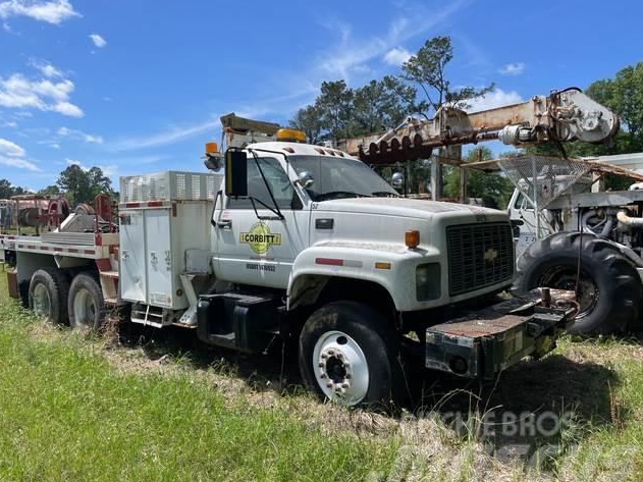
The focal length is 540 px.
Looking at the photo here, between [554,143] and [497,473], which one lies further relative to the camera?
[554,143]

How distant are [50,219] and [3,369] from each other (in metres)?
5.34

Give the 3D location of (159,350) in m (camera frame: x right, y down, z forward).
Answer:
(-2.06, 1.38, 6.87)

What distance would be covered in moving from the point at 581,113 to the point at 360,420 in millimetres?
5327

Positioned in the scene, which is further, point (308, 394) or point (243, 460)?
point (308, 394)

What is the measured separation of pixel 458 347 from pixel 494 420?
1.05 m

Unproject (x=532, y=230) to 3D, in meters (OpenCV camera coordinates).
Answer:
(3.82, -0.18, 9.79)

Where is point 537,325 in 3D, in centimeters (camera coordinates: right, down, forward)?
(178, 70, 446)

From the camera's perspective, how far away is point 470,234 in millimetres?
4733

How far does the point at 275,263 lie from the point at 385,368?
63.4 inches

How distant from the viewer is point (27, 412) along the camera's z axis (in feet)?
14.7

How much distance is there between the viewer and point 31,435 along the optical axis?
13.3ft

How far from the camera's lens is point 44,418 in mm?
4356

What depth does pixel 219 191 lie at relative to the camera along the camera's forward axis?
5.96 meters

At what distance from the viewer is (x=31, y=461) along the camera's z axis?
12.0 ft

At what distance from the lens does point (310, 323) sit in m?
4.84

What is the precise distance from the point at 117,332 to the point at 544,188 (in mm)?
6229

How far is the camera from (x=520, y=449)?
12.9 feet

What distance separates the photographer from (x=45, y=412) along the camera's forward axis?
4.48 meters

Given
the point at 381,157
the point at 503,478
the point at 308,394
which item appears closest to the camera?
the point at 503,478

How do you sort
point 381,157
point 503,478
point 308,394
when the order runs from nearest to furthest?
point 503,478
point 308,394
point 381,157

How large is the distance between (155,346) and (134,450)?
3.32m
